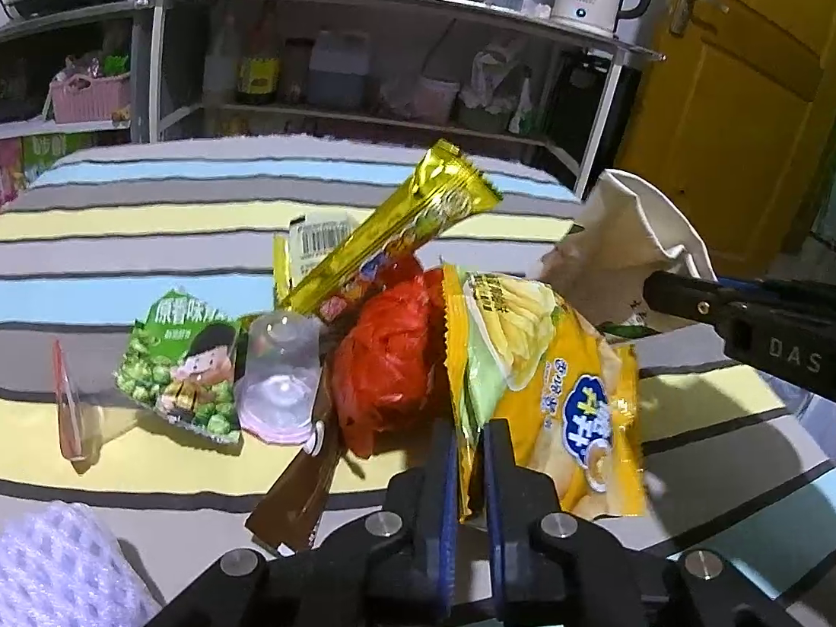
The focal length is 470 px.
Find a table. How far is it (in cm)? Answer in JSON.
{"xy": [122, 203], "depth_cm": 29.1}
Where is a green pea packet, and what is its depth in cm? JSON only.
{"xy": [186, 372], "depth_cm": 15.2}
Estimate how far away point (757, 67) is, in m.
1.006
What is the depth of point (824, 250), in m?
2.513
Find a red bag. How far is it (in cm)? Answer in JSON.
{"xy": [388, 364], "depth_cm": 15.7}
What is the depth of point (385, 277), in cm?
18.9
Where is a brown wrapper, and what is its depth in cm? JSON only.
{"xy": [297, 494], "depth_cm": 14.2}
